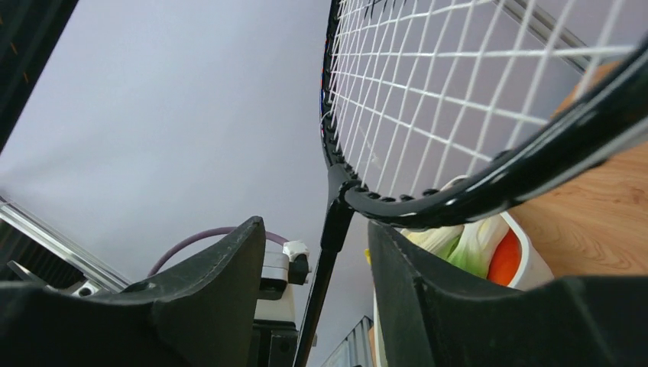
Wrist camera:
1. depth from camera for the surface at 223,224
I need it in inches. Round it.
About 30 in
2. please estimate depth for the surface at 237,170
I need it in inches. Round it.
About 29 in
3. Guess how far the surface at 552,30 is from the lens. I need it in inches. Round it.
About 25 in
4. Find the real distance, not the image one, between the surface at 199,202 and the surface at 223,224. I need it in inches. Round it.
About 3 in
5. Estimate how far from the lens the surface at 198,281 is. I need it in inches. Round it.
About 3 in
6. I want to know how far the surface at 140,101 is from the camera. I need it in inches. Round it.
About 28 in
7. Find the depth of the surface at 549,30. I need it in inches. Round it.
About 25 in
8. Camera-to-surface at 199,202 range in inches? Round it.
About 30 in
